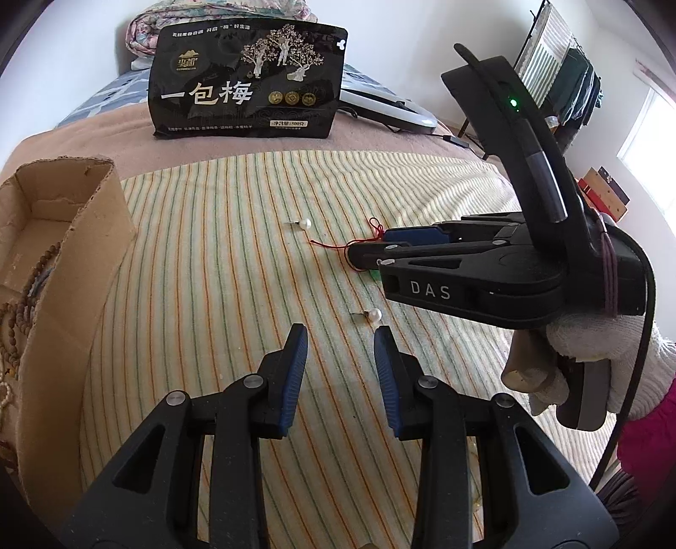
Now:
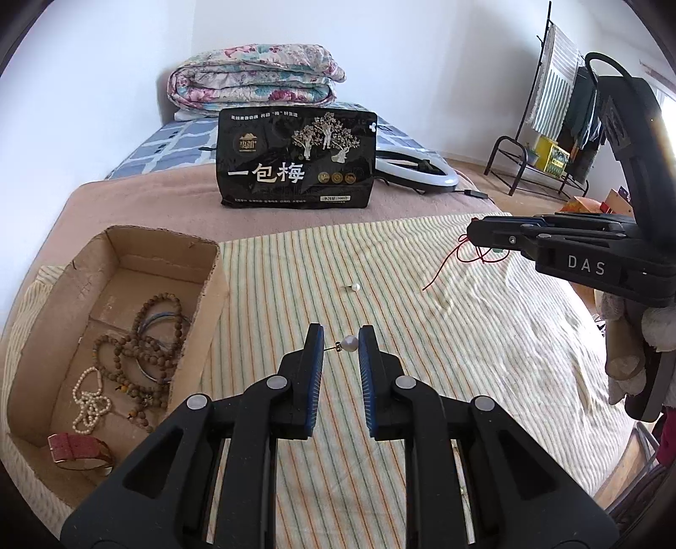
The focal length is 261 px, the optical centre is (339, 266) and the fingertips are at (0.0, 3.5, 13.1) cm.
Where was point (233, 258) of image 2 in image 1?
[150, 192]
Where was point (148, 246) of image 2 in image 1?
[52, 184]
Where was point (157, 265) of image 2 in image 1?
[61, 207]
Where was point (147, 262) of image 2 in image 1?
[52, 205]
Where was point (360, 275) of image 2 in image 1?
[312, 209]
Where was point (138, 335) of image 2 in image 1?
[28, 299]
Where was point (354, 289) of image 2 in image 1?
[302, 227]
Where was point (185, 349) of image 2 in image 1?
[41, 301]
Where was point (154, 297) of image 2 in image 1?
[51, 247]
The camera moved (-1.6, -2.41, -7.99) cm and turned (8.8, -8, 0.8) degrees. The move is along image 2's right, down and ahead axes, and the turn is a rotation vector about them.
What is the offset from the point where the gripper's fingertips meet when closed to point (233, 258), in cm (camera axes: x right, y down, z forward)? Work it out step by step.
In image 1: (150, 192)
Lens distortion: too large to triangulate
Depth ≈ 28.9 cm
Right of the camera ≈ -12.4 cm
Down from the camera ≈ -1.0 cm
Offset = (right, down, depth) − fingertips = (-12.4, -1.0, 28.9) − (0.0, 3.5, 13.1) = (-12.4, -4.5, 15.8) cm
Would the fingertips close on that exact spot? no
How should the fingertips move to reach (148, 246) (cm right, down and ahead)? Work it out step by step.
In image 1: (52, 184)
Lens distortion: too large to triangulate
Depth ≈ 22.0 cm
Right of the camera ≈ -20.0 cm
Down from the camera ≈ -2.1 cm
Offset = (right, down, depth) − fingertips = (-20.0, -2.1, 22.0) − (0.0, 3.5, 13.1) = (-20.0, -5.6, 8.9) cm
Would the fingertips close on that exact spot? no
